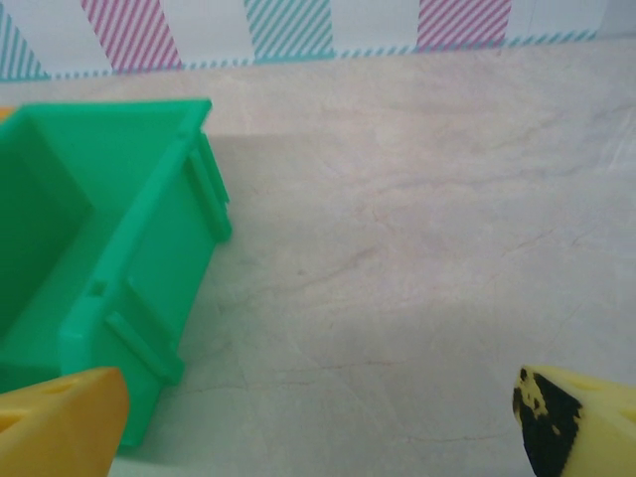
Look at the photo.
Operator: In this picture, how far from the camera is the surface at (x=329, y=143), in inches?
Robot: 11.8 inches.
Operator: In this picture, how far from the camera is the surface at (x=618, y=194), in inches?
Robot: 9.3 inches.
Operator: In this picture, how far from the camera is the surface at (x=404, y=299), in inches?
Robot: 8.1 inches.
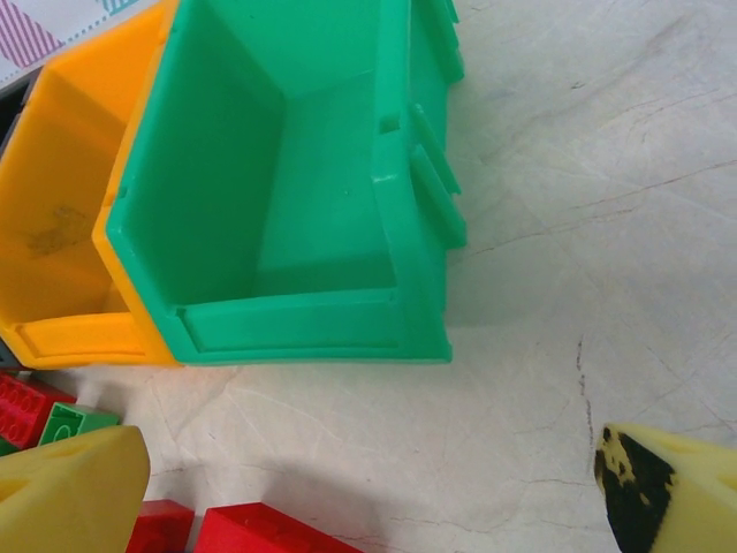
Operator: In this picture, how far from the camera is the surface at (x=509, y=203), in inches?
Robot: 7.4 inches.
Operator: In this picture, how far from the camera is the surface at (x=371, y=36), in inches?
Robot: 8.9 inches.
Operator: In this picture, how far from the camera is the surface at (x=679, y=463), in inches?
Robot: 2.8 inches.
